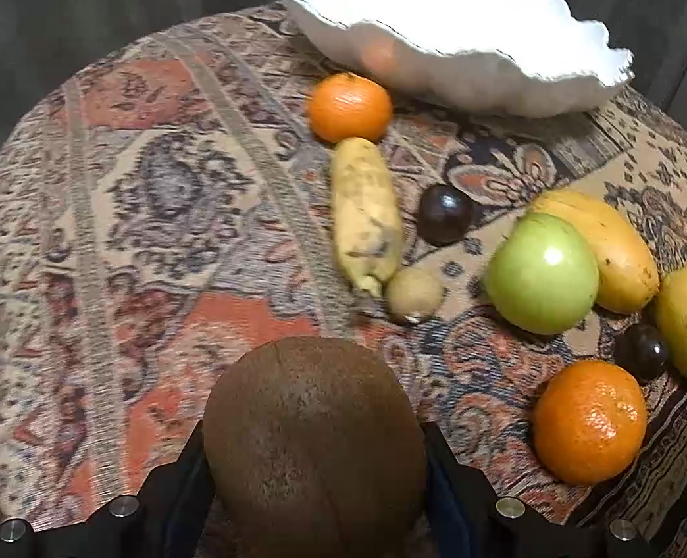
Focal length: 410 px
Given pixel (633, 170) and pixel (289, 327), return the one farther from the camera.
pixel (633, 170)

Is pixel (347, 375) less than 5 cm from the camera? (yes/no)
no

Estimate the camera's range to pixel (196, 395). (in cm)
14.0 cm

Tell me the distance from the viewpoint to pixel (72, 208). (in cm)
19.3 cm

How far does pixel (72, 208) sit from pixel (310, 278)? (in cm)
14.8 cm

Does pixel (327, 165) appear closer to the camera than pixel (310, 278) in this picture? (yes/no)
no

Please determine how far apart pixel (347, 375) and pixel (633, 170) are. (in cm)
29.0 cm

